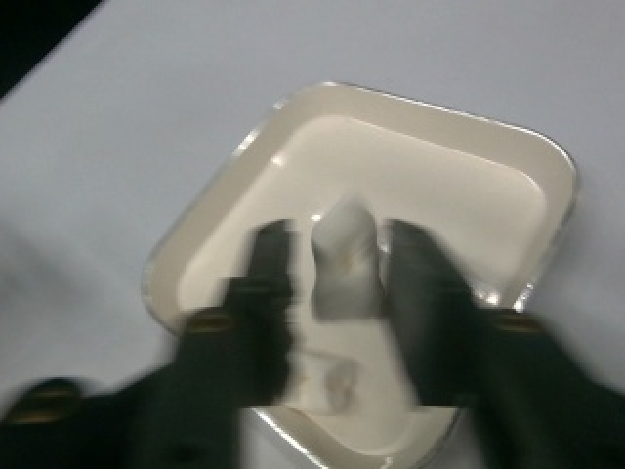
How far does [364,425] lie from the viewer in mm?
154

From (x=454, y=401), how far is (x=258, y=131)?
0.179m

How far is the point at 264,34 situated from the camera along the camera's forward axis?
0.996 ft

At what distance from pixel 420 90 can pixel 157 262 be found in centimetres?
16.3

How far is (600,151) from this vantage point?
0.593 feet

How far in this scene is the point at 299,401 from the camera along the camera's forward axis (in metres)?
0.162

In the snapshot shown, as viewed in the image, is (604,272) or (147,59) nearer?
(604,272)

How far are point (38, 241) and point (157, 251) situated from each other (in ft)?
0.398

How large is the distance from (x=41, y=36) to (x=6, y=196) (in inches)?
11.27

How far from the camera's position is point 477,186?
0.617 feet

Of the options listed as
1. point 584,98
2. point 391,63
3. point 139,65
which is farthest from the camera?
point 139,65

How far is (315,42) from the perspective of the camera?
0.920 ft

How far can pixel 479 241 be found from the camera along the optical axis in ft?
0.576

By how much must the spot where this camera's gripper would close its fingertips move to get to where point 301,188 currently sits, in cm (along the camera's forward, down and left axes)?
(10.7, -3.0, 1.0)

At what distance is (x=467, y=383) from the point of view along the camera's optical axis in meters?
0.072

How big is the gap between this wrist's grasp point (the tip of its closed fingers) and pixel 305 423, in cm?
7.8

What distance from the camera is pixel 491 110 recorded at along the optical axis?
0.685 feet

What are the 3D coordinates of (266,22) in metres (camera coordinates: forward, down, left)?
(0.311, -0.156, 0.034)

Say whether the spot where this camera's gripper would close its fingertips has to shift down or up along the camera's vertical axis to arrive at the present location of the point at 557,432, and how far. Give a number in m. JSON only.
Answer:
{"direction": "down", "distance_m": 0.017}

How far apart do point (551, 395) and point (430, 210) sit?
5.44 inches

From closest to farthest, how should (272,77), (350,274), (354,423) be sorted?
1. (350,274)
2. (354,423)
3. (272,77)

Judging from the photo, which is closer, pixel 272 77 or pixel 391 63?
pixel 391 63

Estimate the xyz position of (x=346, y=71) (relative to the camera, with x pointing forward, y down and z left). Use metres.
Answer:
(0.256, -0.098, -0.020)

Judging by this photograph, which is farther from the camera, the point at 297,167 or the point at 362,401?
the point at 297,167

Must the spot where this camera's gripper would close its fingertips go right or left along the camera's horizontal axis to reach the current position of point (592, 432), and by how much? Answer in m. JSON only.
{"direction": "right", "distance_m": 0.029}

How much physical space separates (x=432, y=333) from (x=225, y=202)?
6.37 inches

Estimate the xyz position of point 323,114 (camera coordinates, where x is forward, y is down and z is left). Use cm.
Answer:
(23.6, -6.7, -0.6)
